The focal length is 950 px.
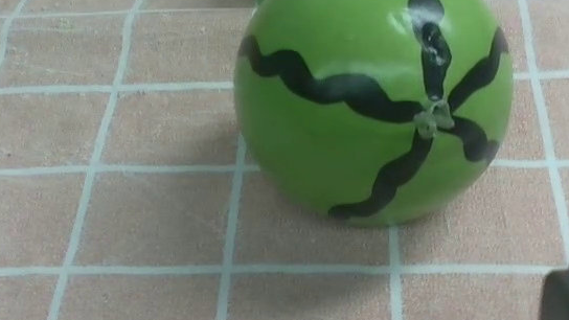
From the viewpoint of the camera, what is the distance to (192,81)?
343 mm

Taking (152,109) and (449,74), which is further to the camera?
(152,109)

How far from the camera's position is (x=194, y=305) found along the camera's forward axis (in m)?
0.276

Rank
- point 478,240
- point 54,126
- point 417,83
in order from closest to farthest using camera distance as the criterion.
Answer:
point 417,83, point 478,240, point 54,126

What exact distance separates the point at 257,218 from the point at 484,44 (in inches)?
3.66

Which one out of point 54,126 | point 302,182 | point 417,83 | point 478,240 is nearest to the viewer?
point 417,83

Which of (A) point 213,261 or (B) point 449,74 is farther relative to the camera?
(A) point 213,261

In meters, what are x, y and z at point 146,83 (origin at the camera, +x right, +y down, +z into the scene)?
(-0.050, -0.028, 0.345)

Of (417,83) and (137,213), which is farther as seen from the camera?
(137,213)

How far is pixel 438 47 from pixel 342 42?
24mm

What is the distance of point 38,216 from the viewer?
305 millimetres

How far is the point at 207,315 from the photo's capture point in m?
0.273

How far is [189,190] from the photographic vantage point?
307 millimetres

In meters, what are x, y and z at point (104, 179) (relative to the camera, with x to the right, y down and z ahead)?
(-0.060, 0.006, 0.314)

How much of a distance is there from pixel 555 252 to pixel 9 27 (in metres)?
0.227

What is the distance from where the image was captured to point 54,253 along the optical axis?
294 millimetres

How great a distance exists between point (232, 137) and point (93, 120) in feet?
0.170

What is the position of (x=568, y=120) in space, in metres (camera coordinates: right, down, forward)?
(0.092, -0.013, 0.313)

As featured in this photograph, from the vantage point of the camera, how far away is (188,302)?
276 millimetres

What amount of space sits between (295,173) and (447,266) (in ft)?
0.184

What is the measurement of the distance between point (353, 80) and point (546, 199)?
90mm

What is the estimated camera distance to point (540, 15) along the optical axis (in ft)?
1.151

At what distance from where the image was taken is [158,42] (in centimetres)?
36.1
